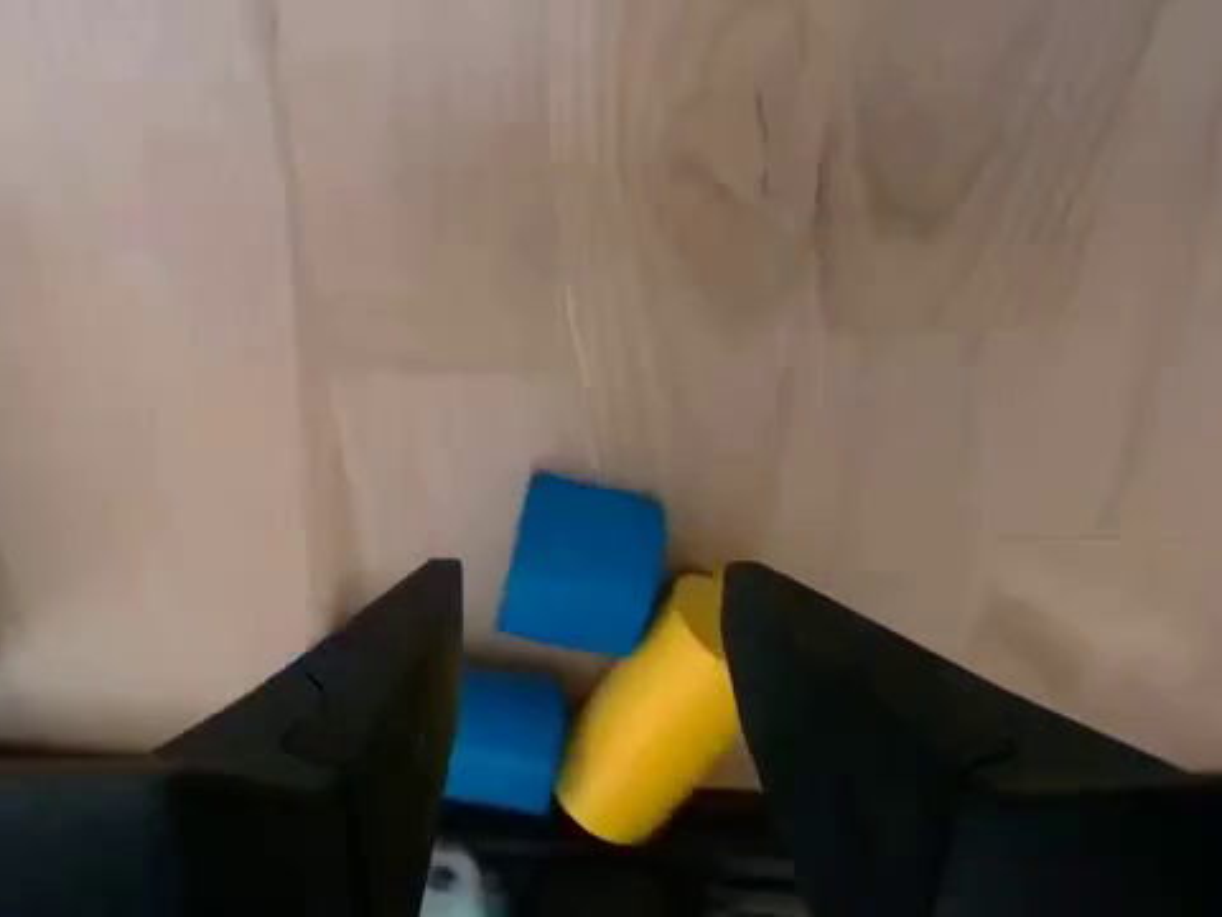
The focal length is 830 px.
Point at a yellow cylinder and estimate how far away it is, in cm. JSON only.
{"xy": [655, 732], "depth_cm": 17.7}
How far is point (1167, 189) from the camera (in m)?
0.14
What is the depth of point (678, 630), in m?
0.17
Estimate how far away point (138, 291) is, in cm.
16.9
